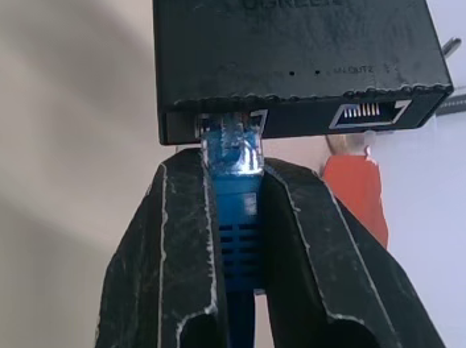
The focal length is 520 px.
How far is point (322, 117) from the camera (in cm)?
10.5
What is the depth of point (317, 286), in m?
0.062
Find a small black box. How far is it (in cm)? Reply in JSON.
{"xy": [295, 27], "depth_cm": 10.4}
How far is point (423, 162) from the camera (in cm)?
73.7
